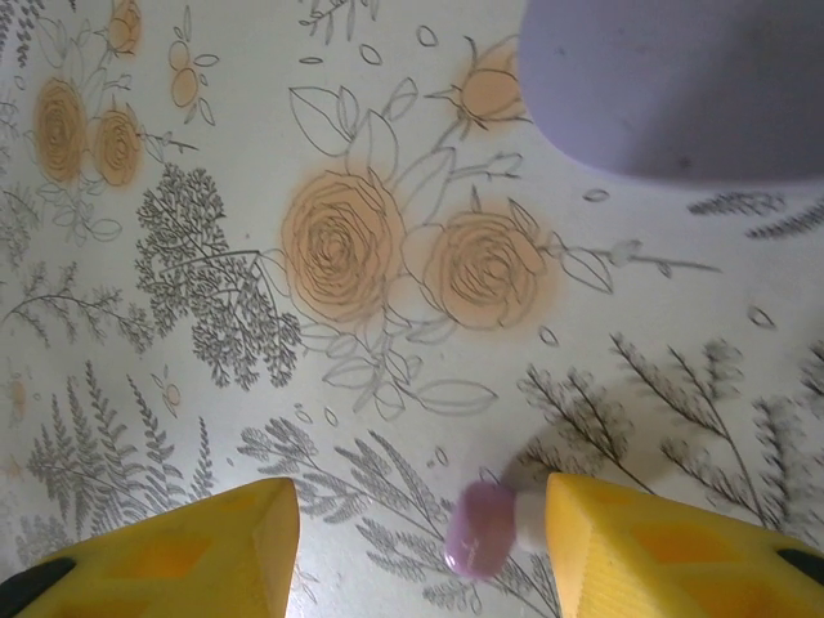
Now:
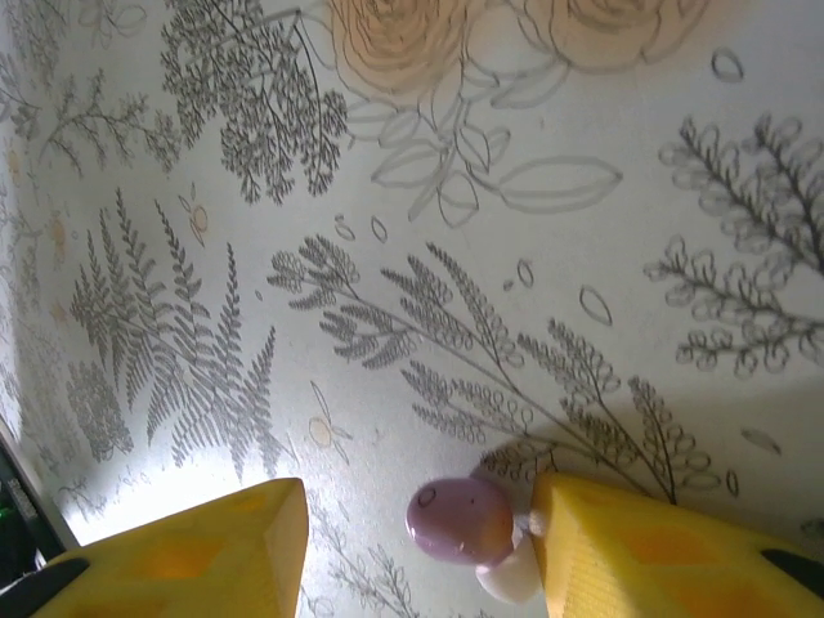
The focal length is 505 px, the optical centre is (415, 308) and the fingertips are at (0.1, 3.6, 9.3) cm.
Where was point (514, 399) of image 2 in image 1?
[443, 547]
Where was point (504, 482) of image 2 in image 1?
[442, 611]
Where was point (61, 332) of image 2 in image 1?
[13, 487]
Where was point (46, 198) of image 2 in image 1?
[6, 361]
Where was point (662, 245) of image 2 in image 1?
[526, 442]
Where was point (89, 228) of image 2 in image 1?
[54, 392]
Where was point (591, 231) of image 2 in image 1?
[482, 430]
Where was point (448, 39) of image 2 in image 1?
[373, 291]
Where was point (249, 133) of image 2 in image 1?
[218, 332]
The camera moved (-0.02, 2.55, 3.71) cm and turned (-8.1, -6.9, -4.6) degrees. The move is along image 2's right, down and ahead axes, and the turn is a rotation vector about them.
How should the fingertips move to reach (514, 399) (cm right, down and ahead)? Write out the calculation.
Same point in image 1: (443, 547)
Lens distortion: small
With the camera's turn undone = (443, 547) rotated by (8.1, 6.9, 4.6) degrees = (486, 470)
Shift in y = 470 − 399 = 71 px
Pixels from centre = 470 − 308 = 162 px
Depth = (focal length × move down − pixels from centre × move ahead) / shift = (505 × 2.55 − 162 × 3.71) / 71 = (1287.75 − 601.02) / 71 = 686.73 / 71 = 9.7 cm
Right of the camera = (x − centre x) × depth / focal length = (514 − 415) × 9.7 / 505 = 1.9 cm
Down from the camera = (y − centre y) × depth / focal length = (399 − 308) × 9.7 / 505 = 1.7 cm
From the fingertips = (right, down, depth) − fingertips = (1.9, 1.7, 9.7) − (0.1, 3.6, 9.3) = (1.8, -1.9, 0.4) cm
Would the fingertips close on that exact spot? maybe
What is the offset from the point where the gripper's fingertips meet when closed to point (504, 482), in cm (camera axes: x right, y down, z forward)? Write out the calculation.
Same point in image 1: (442, 611)
Lens distortion: small
With the camera's turn undone = (442, 611) rotated by (8.1, 6.9, 4.6) degrees = (479, 527)
Shift in y = 527 − 482 = 45 px
Pixels from centre = 527 − 308 = 219 px
Depth = (focal length × move down − pixels from centre × move ahead) / shift = (505 × 2.55 − 219 × 3.71) / 45 = (1287.75 − 812.49) / 45 = 475.26 / 45 = 10.6 cm
Right of the camera = (x − centre x) × depth / focal length = (504 − 415) × 10.6 / 505 = 1.9 cm
Down from the camera = (y − centre y) × depth / focal length = (482 − 308) × 10.6 / 505 = 3.7 cm
From the fingertips = (right, down, depth) − fingertips = (1.9, 3.7, 10.6) − (0.1, 3.6, 9.3) = (1.8, 0.1, 1.3) cm
Would the fingertips close on that exact spot? maybe
